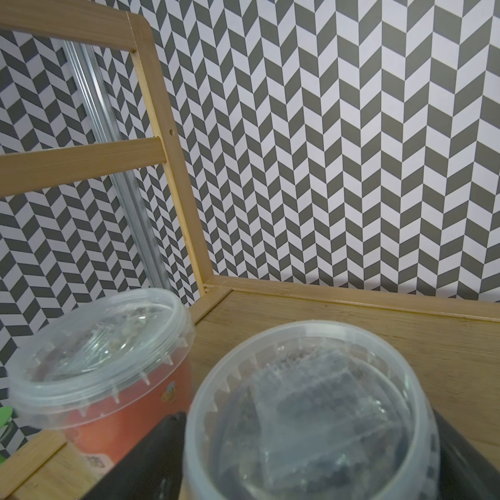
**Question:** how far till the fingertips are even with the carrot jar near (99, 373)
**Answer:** Approximately 0.011 m

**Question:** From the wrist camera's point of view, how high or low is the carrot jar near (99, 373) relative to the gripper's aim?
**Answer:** 0.008 m up

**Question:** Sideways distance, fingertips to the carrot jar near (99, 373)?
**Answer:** 0.068 m left

